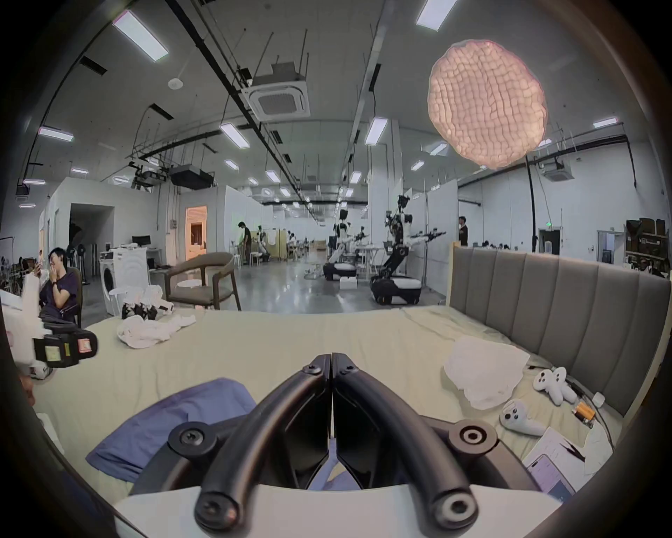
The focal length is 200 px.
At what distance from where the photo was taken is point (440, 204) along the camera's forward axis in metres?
2.755

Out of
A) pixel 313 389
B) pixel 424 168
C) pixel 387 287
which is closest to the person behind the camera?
pixel 313 389

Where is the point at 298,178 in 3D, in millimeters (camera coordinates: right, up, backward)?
(-1647, 3934, -7890)

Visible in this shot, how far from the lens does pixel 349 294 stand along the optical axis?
3219 mm

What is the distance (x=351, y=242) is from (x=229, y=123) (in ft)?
12.487

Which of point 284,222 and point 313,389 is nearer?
point 313,389

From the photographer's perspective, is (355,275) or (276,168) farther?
(276,168)

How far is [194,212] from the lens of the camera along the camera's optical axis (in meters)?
6.160

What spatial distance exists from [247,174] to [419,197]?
6.667 m

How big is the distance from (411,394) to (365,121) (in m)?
7.135

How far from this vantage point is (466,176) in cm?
654.7

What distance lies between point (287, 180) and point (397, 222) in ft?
21.182

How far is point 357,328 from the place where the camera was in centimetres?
83.1

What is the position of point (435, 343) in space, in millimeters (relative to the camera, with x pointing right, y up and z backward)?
(374, -276, -656)

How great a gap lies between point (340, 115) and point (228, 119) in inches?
131.84

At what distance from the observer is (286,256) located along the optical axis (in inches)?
281.33

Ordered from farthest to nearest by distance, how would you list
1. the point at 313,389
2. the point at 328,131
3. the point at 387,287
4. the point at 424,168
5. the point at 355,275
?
1. the point at 424,168
2. the point at 328,131
3. the point at 355,275
4. the point at 387,287
5. the point at 313,389

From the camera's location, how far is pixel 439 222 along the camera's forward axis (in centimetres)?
282.5

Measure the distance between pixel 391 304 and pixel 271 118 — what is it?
153.45 inches

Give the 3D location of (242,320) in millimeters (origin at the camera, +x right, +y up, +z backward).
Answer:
(-454, -246, -871)

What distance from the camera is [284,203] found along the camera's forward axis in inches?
285.42

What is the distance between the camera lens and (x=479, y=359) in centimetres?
41.4
